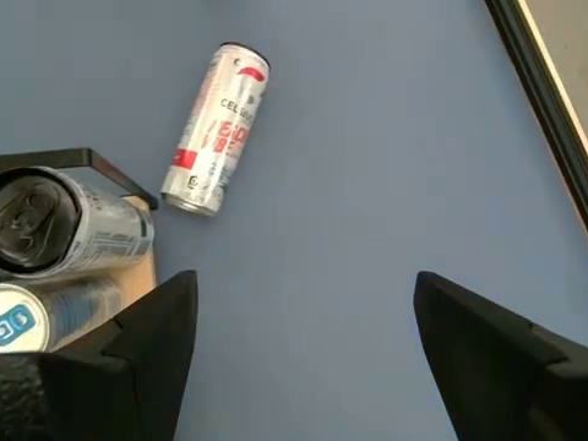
Pixel <397, 119> has a depth from the camera of 0.426 meters.
Between pixel <542, 321> and pixel <45, 308>, the more distant from the lens is pixel <542, 321>.
Between pixel <246, 306> and pixel <375, 229>, the distance is 0.153 meters.
